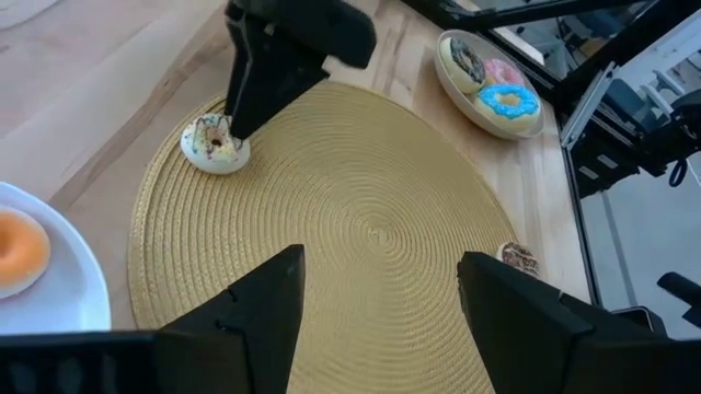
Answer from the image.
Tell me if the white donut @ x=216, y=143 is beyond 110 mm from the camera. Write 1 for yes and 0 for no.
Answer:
1
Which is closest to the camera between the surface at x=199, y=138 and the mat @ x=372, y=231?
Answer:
the surface at x=199, y=138
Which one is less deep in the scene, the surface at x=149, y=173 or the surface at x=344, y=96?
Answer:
the surface at x=149, y=173
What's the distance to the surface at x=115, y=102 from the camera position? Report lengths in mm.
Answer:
259 mm
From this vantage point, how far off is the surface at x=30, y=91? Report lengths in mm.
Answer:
235 mm
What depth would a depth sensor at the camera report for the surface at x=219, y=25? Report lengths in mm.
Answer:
348 mm
